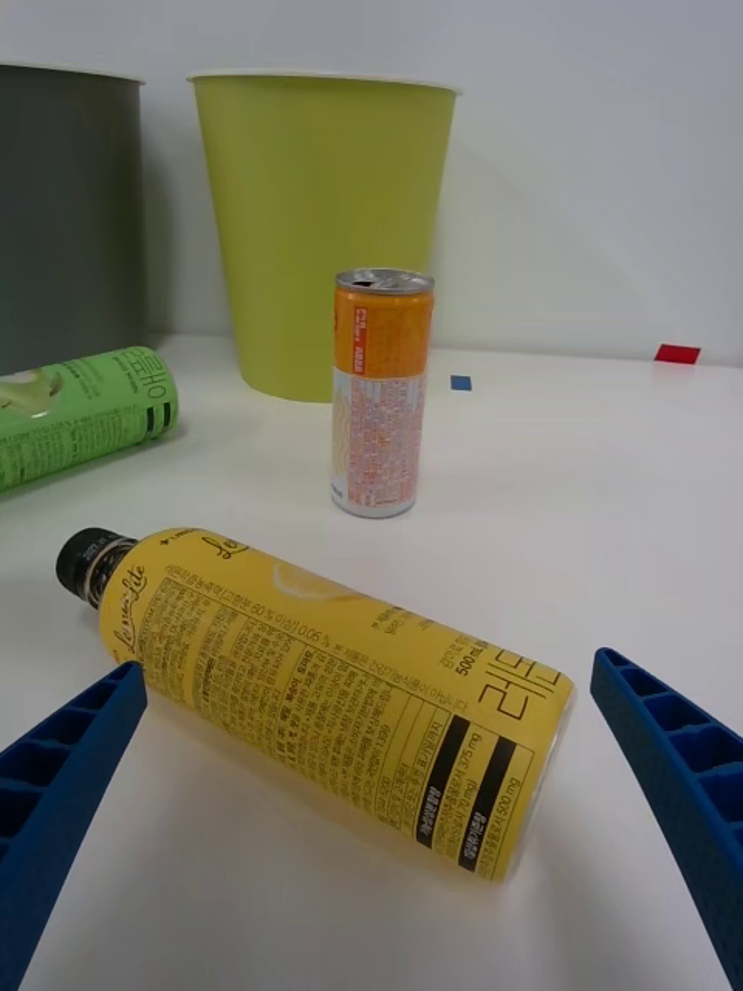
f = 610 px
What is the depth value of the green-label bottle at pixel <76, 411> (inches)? Roughly 14in.
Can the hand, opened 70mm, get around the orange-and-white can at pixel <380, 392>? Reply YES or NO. YES
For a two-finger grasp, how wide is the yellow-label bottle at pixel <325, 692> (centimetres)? 6cm or so.
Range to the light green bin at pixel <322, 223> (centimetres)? Looks like 43cm.
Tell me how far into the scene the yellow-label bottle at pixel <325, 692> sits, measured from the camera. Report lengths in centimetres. The camera is 18cm from the yellow-label bottle at pixel <325, 692>.
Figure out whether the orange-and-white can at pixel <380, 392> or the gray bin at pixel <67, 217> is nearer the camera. The closer one is the orange-and-white can.
